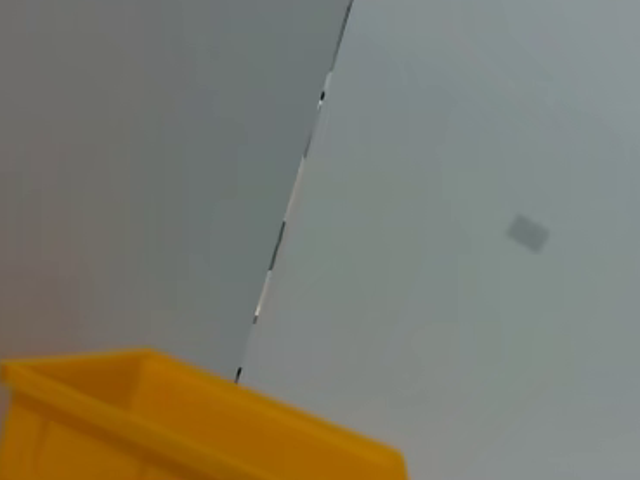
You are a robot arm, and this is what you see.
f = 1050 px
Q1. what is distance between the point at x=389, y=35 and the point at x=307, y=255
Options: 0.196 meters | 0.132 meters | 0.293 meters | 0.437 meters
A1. 0.196 meters

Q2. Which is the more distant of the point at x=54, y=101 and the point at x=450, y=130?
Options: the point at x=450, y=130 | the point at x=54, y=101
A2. the point at x=450, y=130

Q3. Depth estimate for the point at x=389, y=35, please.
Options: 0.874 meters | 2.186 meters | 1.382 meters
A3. 0.874 meters

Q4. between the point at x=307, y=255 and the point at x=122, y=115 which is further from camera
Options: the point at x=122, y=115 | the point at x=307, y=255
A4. the point at x=307, y=255

